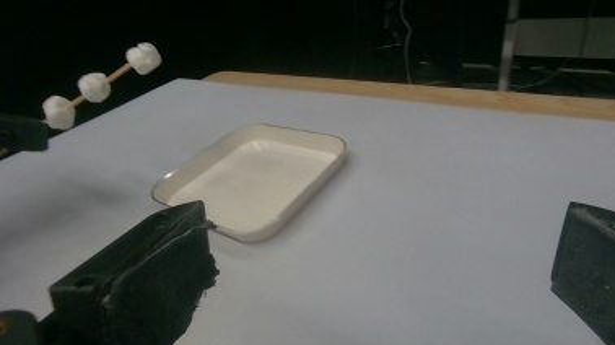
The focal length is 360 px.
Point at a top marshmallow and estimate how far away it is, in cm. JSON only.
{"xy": [145, 61], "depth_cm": 26.9}
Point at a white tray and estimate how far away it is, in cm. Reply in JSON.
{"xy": [254, 176], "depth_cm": 35.4}
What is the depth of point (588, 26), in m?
1.335
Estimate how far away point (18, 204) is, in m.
0.383
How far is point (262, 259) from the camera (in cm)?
26.5
